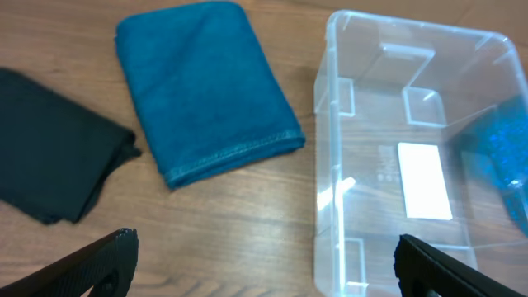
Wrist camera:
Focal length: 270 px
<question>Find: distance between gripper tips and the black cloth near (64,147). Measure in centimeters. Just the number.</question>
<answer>37.2</answer>
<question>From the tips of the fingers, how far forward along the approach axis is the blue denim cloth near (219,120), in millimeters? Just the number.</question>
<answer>287</answer>
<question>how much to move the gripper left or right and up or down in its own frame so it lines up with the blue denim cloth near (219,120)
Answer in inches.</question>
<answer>left: 2.6 and down: 2.3</answer>
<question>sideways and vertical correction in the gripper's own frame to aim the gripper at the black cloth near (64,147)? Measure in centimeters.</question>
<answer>left: 26.6 and down: 8.1</answer>
